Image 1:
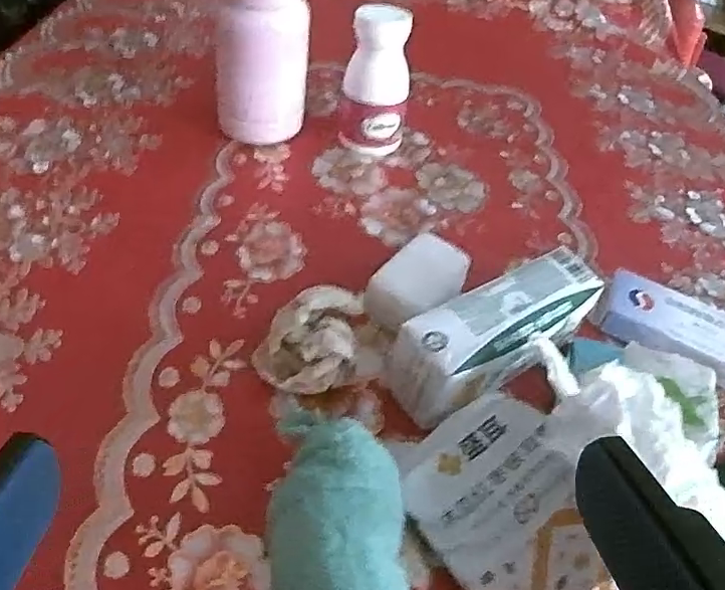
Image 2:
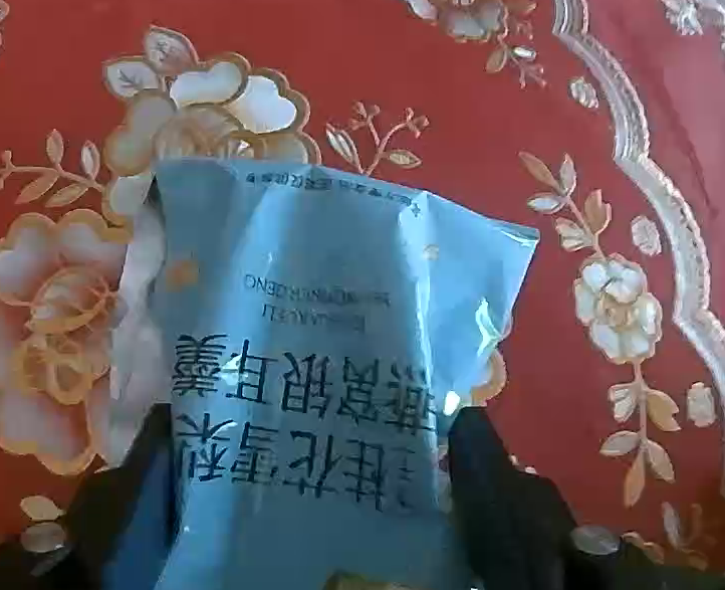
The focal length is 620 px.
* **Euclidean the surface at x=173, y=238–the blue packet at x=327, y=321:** 0.038 metres
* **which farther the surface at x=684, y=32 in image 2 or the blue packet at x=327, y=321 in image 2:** the surface at x=684, y=32 in image 2
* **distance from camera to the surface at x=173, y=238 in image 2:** 0.123 metres
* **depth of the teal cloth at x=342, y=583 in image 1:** 0.190 metres
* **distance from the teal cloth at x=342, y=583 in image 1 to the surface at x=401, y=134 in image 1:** 0.378 metres
